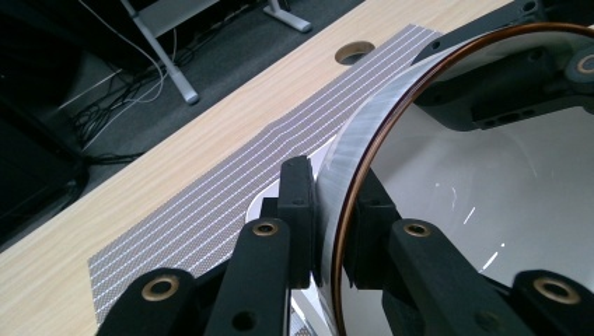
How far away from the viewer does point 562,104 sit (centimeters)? 8.4
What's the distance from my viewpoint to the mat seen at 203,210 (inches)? 11.5
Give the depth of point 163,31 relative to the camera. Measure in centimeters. 165.9
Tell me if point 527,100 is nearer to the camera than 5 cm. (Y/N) N
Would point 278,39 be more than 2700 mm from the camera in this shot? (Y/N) N
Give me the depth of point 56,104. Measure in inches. 69.7
